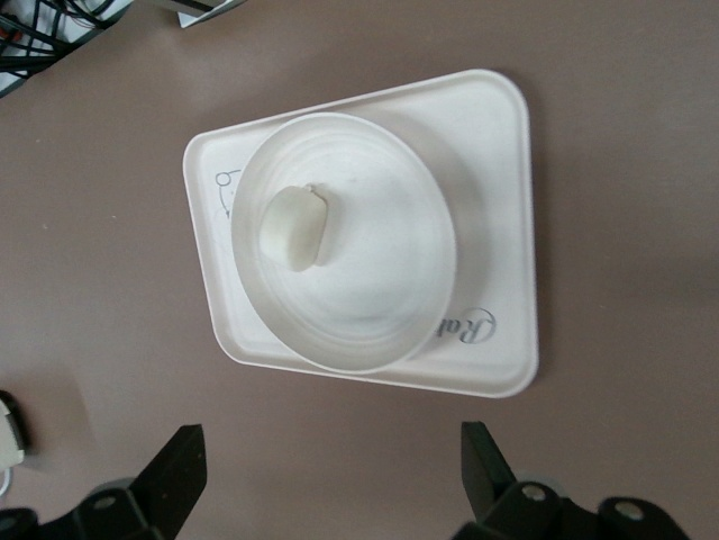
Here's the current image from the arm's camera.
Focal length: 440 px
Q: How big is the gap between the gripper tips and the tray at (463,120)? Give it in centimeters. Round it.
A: 22
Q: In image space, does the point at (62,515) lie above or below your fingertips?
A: below
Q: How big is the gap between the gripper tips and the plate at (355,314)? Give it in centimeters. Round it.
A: 20
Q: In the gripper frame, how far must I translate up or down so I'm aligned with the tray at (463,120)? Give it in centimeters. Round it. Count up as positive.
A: 14
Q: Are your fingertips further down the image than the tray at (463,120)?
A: yes
